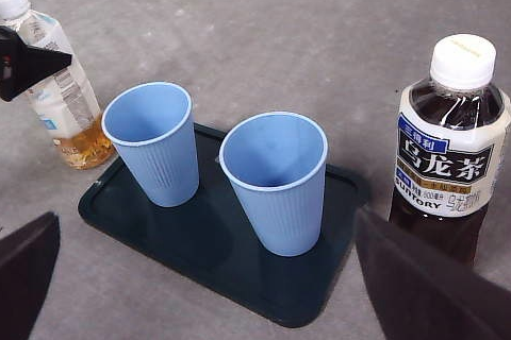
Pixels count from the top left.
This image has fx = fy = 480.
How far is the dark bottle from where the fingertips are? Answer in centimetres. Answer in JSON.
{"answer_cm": 20.0}
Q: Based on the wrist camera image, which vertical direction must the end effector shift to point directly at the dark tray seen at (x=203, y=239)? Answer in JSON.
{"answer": "down"}
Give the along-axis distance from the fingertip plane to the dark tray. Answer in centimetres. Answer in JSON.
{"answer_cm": 26.8}
